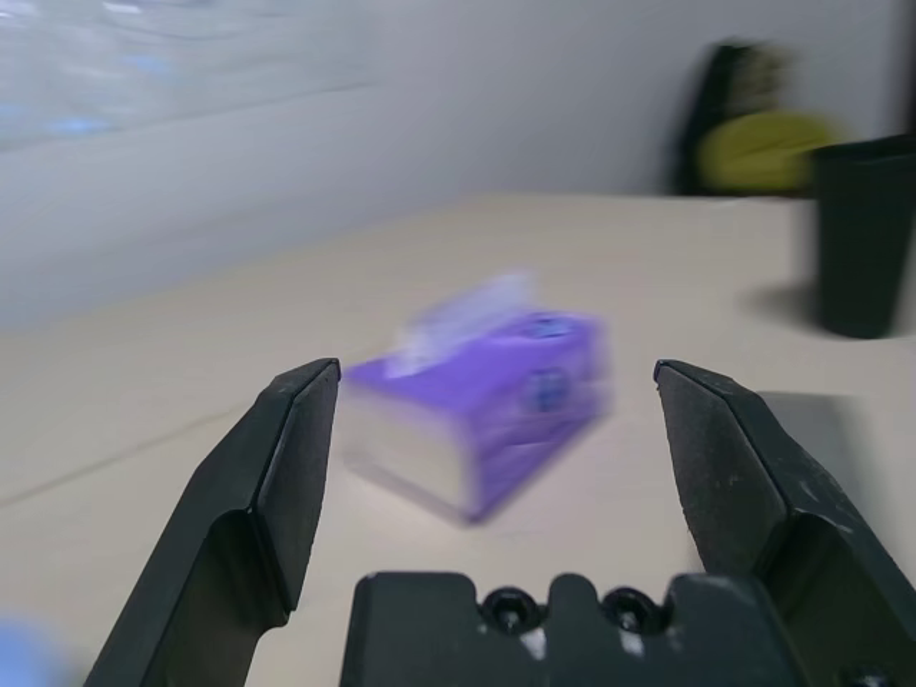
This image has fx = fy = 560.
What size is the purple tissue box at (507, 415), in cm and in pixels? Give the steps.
Physical size ≈ 15.3 cm
Edge pixels: (350, 461), (601, 388)
Size in pixels = √((601 - 350)² + (461 - 388)²) = 261 px
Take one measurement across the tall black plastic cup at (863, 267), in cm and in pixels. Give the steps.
Physical size ≈ 13.4 cm
Edge pixels: (863, 143), (863, 338)
Size in pixels = 338 - 143 = 195 px
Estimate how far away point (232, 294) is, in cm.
81.0
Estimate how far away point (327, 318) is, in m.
0.617
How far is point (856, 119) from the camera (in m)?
1.866
